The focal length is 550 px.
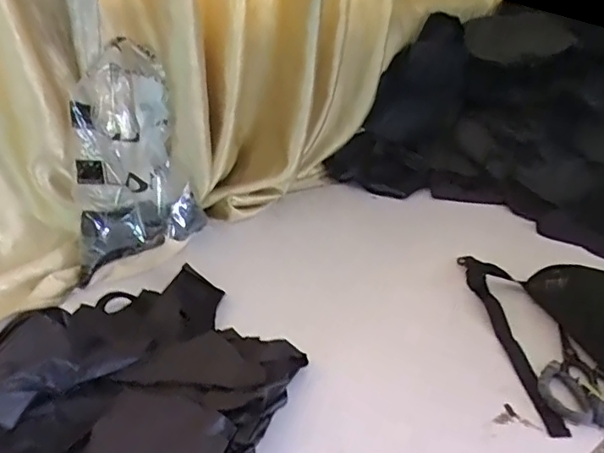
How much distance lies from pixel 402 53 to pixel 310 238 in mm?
477

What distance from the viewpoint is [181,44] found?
2.887ft

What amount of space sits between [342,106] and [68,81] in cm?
53.2

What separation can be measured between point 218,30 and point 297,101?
0.626 feet

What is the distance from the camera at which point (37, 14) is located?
2.672ft

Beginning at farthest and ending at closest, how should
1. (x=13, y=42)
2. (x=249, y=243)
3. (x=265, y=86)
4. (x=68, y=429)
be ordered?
(x=249, y=243) → (x=265, y=86) → (x=13, y=42) → (x=68, y=429)

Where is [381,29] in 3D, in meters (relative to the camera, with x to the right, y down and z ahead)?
(0.164, -0.410, 1.134)

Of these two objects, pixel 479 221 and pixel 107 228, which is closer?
pixel 107 228

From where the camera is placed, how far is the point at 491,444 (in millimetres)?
614

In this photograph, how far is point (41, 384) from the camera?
576 millimetres

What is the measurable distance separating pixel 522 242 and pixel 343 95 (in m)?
0.468

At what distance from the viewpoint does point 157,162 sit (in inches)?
37.23

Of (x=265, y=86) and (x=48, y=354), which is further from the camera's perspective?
(x=265, y=86)

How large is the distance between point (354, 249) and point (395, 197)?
0.657 ft

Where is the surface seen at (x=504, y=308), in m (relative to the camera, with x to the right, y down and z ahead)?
(0.300, 0.122, 0.808)

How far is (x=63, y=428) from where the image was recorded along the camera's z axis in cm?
55.4

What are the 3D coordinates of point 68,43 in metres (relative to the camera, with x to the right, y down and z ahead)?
(-0.369, -0.289, 0.861)

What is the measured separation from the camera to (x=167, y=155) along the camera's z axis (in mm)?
945

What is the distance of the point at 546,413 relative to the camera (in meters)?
0.641

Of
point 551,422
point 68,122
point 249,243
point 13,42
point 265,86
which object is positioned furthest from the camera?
point 249,243

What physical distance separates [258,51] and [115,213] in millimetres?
402

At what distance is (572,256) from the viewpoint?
1018 millimetres
